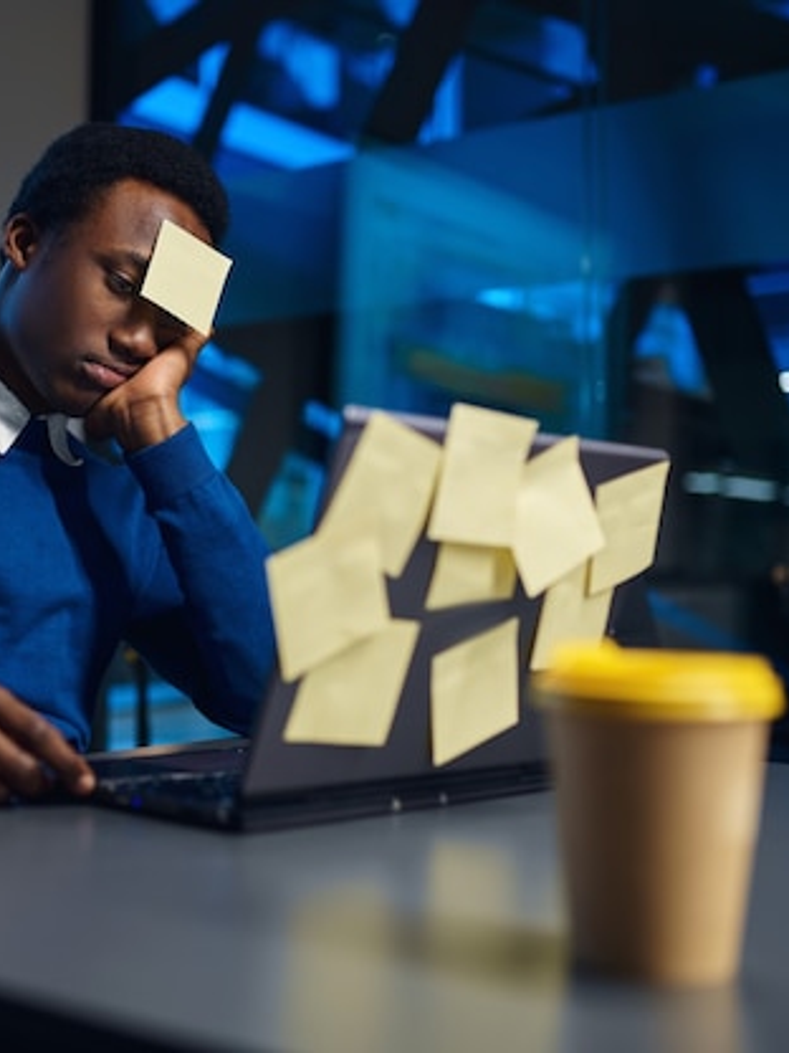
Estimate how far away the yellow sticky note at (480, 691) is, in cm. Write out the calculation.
Endpoints: (517, 618), (435, 765)
True size: about 10.0 cm
Size in pixels = sqrt((517 - 435)^2 + (765 - 618)^2) = 168 px
Focal length: about 1380 px
Depth = focal length * true size / size in pixels = 1380 * 10.0 / 168 = 82.1 cm
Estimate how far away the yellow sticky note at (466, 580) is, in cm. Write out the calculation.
Endpoints: (432, 575), (516, 575)
True size: about 4.7 cm
Size in pixels = 516 - 432 = 84 px
Depth = focal length * true size / size in pixels = 1380 * 4.7 / 84 = 77.2 cm
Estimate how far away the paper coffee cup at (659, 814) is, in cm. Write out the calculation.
Endpoints: (659, 649), (659, 986)
True size: about 12.0 cm
Size in pixels = 986 - 649 = 337 px
Depth = focal length * true size / size in pixels = 1380 * 12.0 / 337 = 49.1 cm
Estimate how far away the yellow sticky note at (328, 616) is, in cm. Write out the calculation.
Endpoints: (311, 535), (311, 669)
True size: about 6.8 cm
Size in pixels = 669 - 535 = 134 px
Depth = focal length * true size / size in pixels = 1380 * 6.8 / 134 = 70.0 cm
